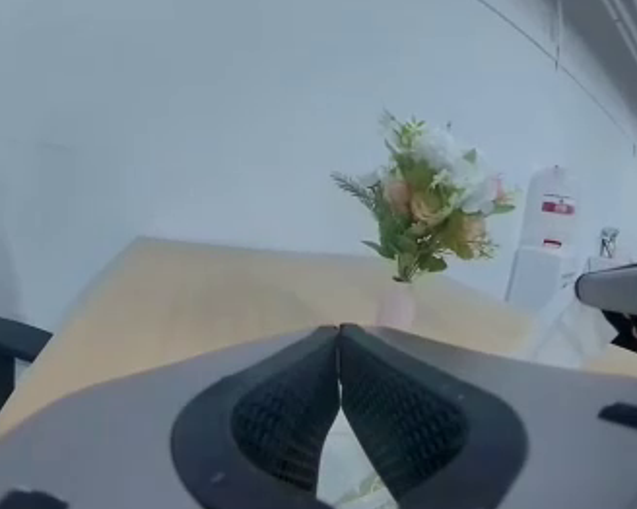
The camera's distance to the spot at x=292, y=201 comes out to 97.9 centimetres.
The vector from the spot at x=292, y=201 to the spot at x=502, y=35 has a length of 150.3 centimetres.
The picture puts the spot at x=274, y=140 at a depth of 90.2 centimetres.
The camera's distance to the spot at x=146, y=105 comes out to 74.1 centimetres.
Looking at the spot at x=538, y=187 and the spot at x=502, y=35, the one further back is the spot at x=538, y=187.
The depth at the spot at x=451, y=422 is 6.6 centimetres.
